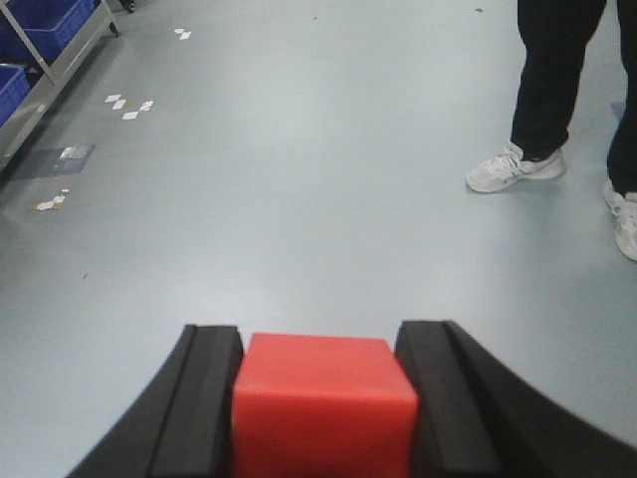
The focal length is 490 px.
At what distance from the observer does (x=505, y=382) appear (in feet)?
0.297

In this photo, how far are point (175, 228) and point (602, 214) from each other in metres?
1.192

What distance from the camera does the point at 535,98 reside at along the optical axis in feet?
5.197

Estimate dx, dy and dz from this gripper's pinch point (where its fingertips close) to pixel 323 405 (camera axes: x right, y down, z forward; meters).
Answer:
(0.001, 0.003, -0.030)

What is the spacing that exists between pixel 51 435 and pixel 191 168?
942mm

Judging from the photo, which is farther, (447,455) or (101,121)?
(101,121)

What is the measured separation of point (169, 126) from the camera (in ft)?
7.303

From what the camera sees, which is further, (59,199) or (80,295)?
(59,199)

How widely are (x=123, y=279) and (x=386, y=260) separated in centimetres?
76.2

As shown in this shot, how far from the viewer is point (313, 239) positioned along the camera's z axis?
1316 mm

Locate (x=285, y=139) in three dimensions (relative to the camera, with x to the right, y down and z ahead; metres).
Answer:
(-0.121, -0.306, 1.817)

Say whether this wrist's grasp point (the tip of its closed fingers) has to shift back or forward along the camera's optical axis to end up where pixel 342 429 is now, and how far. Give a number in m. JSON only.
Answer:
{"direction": "back", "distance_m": 0.035}

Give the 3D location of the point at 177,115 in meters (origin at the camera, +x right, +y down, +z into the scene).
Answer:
(-0.639, -0.491, 2.252)

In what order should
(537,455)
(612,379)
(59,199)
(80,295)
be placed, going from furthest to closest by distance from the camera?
1. (59,199)
2. (80,295)
3. (612,379)
4. (537,455)

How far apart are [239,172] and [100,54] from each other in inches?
81.16

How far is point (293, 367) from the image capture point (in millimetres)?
94

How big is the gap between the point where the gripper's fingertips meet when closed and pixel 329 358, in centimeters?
2.1

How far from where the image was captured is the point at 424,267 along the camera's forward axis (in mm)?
1240

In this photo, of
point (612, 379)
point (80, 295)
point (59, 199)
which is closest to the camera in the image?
point (612, 379)

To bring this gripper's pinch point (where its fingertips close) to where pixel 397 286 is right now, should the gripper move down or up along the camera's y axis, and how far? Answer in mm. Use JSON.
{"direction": "down", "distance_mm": 133}

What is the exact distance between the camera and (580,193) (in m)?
1.314

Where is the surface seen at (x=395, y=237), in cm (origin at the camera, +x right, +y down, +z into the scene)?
(19.8, 3.8, 125.6)

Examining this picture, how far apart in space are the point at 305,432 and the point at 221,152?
6.011 ft

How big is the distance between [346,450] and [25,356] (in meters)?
1.670

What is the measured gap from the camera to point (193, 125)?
2.175m

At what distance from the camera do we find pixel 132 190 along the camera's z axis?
5.836 ft

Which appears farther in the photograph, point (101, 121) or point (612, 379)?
point (101, 121)
